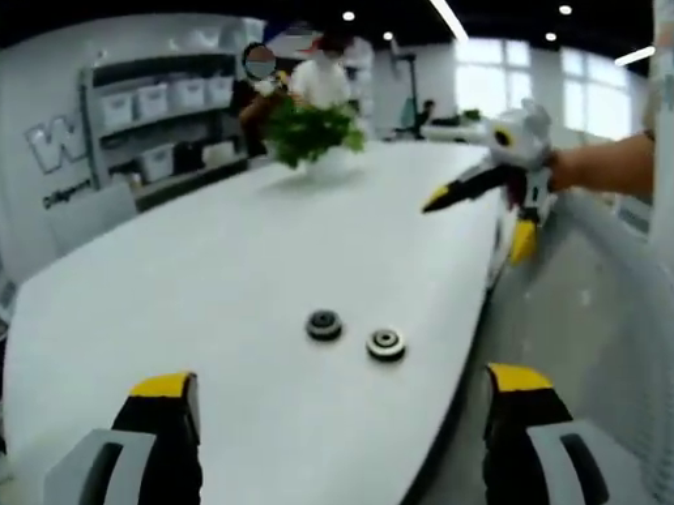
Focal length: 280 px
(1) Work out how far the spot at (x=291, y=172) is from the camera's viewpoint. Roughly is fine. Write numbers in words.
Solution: One hundred seventeen centimetres.
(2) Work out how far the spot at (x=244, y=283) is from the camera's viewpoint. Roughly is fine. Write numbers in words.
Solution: Forty-four centimetres.
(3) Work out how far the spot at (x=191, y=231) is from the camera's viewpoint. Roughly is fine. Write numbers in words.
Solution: Sixty-nine centimetres.
